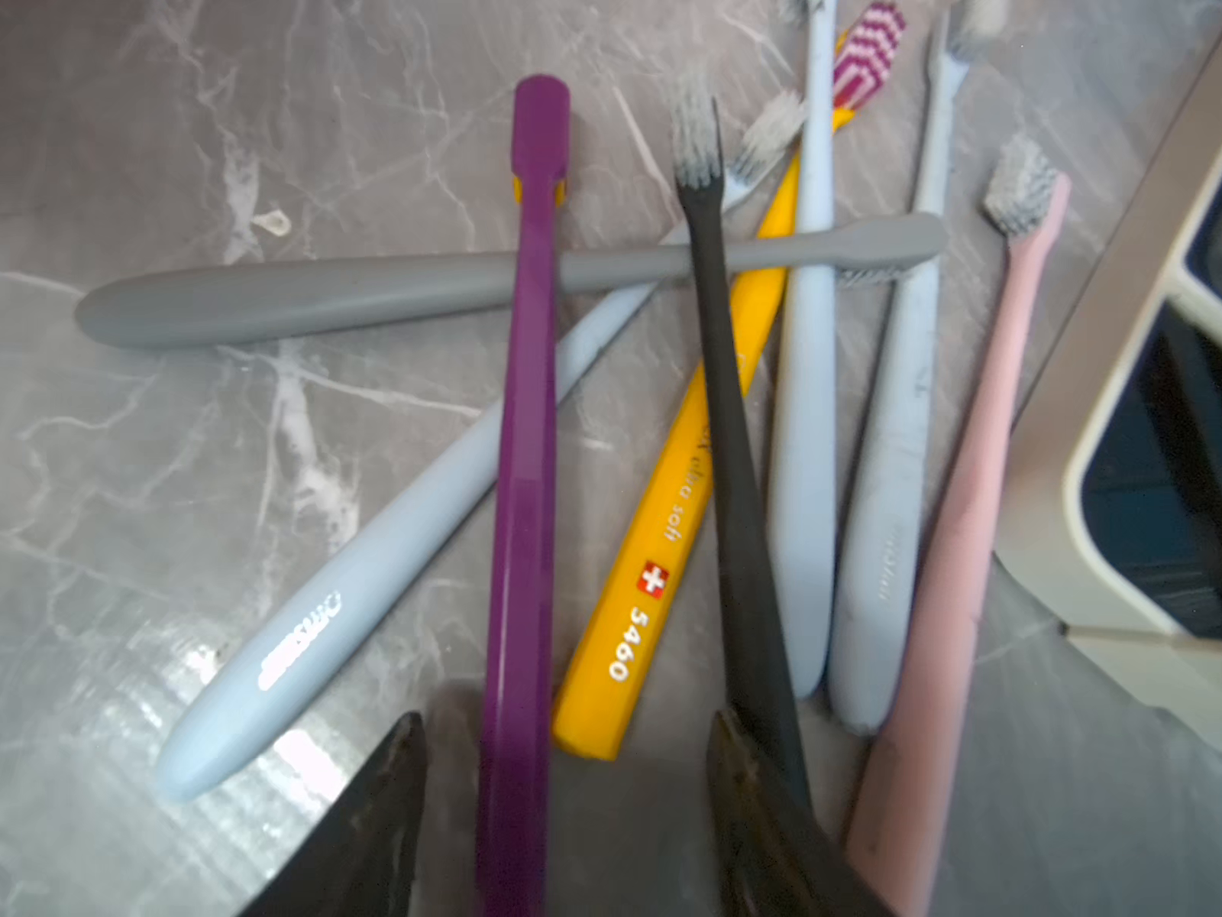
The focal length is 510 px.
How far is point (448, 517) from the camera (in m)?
0.10
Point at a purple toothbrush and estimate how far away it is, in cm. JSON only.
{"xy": [520, 619], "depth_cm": 9.0}
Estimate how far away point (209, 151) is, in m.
0.12
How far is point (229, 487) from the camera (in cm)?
10.5
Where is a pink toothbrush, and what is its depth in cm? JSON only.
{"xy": [897, 826], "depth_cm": 9.4}
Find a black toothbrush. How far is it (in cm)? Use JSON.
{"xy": [760, 685], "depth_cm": 9.0}
